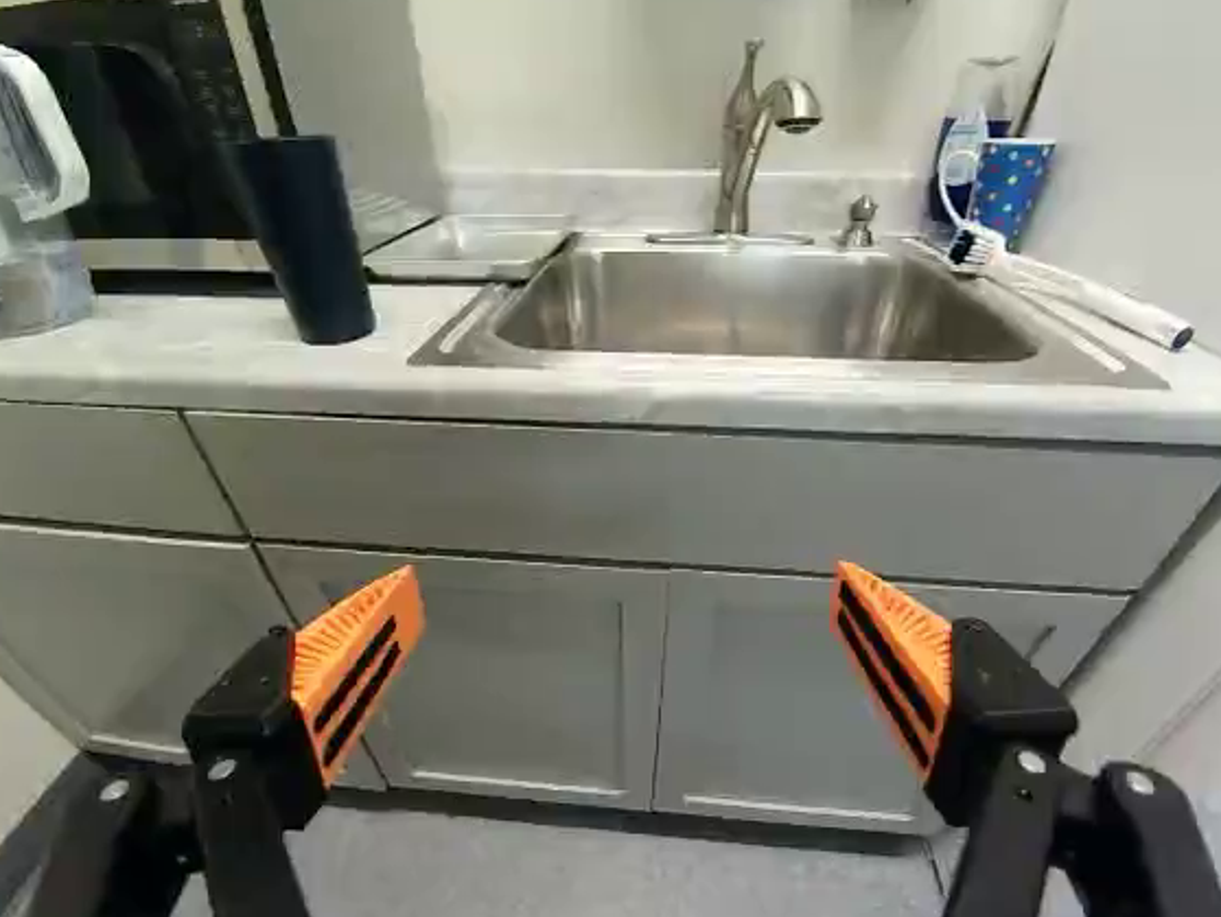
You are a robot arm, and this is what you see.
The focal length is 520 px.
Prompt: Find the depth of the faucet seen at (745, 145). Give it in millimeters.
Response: Roughly 709 millimeters

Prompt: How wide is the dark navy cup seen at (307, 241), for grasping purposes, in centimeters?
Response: Roughly 7.6 centimeters

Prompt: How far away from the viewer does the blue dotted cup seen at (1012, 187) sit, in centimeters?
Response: Roughly 69.0 centimeters

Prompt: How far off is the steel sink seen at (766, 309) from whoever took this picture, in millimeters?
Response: Roughly 821 millimeters

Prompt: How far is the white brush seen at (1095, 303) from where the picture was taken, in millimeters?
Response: Roughly 534 millimeters

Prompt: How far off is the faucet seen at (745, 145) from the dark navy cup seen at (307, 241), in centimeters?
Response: Roughly 56.8 centimeters

